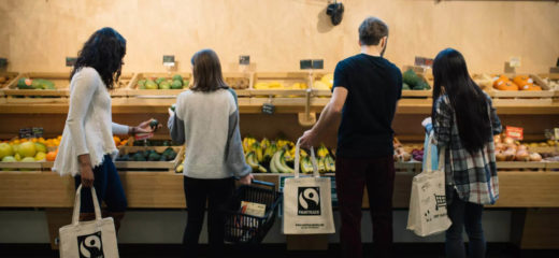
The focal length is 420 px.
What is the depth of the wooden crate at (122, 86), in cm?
354.2
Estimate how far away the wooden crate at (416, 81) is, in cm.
358.2
